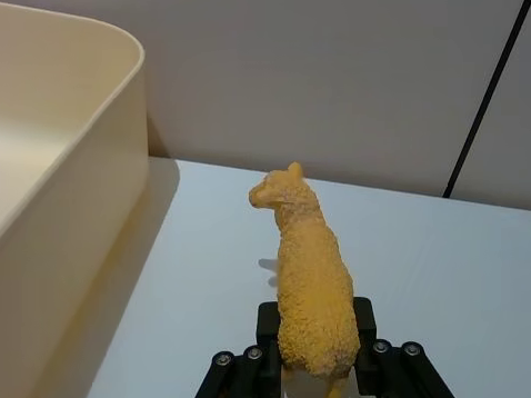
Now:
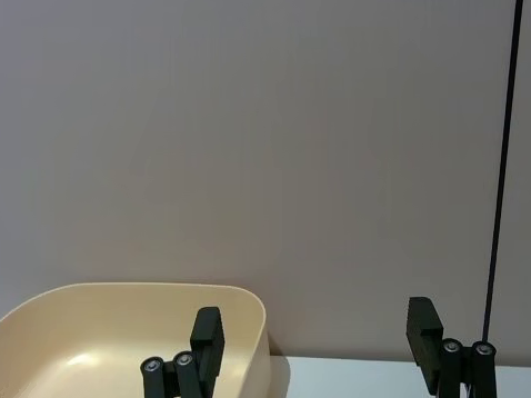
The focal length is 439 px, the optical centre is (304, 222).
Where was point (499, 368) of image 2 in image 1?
[468, 201]
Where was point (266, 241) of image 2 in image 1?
out of view
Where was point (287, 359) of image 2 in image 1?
[176, 163]
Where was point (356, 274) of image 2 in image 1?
[303, 19]
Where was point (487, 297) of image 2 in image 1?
[488, 89]
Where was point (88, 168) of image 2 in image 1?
out of view
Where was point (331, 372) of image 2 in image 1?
[242, 184]
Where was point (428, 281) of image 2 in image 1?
[413, 49]
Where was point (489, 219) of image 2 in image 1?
out of view
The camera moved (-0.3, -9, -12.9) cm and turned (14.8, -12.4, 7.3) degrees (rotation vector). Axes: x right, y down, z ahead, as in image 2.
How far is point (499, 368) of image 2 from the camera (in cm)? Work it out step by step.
Match in image 1: (468, 201)
Lens distortion: small
With the camera's turn undone = (468, 201) rotated by (-14.8, 12.4, -7.3) degrees = (595, 290)
Parallax in x = 595 − 499 = 96 px
Pixels from centre = 595 − 304 = 291 px
Depth = (focal length × move right − pixels from centre × move ahead) / parallax = (439 × (-0.3) − 291 × (-12.9)) / 96 = (-131.7 − (-3753.9)) / 96 = 3622.2 / 96 = 37.7 cm
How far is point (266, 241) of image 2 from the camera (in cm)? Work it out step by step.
Match in image 1: out of view, so can't triangulate
Depth ≈ 36.6 cm
